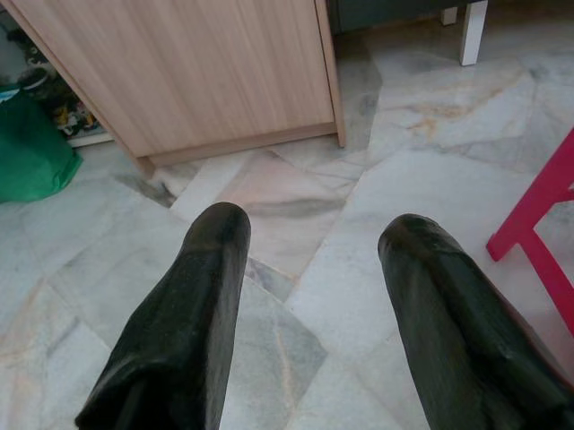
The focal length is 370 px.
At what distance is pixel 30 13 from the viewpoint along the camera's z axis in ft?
2.269

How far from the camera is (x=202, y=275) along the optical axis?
0.221 feet

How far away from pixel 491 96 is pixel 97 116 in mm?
1008

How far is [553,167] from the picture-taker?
485mm

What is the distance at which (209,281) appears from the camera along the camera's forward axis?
6.6 centimetres

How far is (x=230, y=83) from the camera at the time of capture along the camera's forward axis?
0.812 meters

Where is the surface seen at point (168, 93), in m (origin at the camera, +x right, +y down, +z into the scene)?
(-0.284, -0.281, 0.834)

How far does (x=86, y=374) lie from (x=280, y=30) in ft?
2.630

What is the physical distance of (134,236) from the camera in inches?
36.92

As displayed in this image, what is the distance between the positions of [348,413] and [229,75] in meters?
0.702

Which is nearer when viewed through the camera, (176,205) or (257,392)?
(257,392)

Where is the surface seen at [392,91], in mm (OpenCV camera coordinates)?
(294, -358, 1049)

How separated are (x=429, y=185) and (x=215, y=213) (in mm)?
805

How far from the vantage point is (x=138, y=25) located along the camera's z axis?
2.324 ft

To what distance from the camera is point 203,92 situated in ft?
2.724

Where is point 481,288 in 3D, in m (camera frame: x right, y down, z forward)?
(0.035, 0.013, 0.066)

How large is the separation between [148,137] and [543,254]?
88.7cm

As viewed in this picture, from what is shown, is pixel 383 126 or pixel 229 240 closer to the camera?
pixel 229 240

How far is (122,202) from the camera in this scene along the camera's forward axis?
3.381 feet

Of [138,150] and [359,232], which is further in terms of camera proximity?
[138,150]

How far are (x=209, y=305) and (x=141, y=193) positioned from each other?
1057mm

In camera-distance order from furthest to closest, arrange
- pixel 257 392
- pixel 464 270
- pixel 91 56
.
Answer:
pixel 91 56 → pixel 257 392 → pixel 464 270

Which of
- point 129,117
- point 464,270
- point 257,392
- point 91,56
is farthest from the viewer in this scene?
point 129,117
